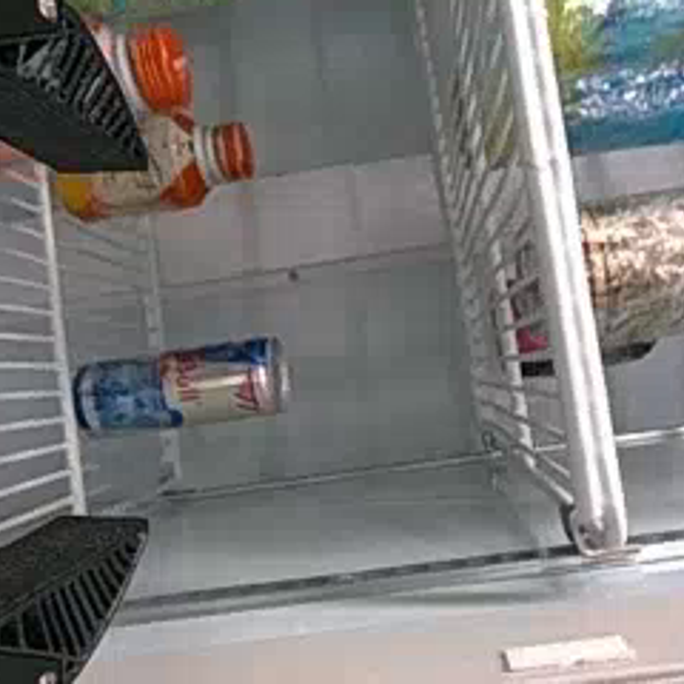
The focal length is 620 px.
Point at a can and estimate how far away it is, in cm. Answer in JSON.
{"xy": [183, 386], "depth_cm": 39.0}
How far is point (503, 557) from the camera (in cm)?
24.9
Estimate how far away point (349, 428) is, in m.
0.547
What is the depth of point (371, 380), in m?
0.549
